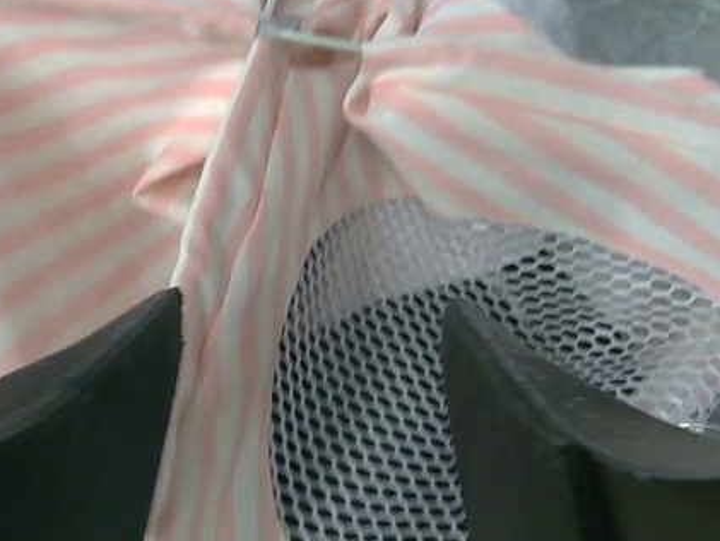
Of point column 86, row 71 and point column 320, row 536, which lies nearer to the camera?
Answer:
point column 320, row 536
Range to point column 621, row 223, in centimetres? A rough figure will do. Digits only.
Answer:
25
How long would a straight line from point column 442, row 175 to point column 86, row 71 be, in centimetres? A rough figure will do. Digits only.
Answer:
16
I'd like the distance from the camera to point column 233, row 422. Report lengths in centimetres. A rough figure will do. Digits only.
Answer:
23
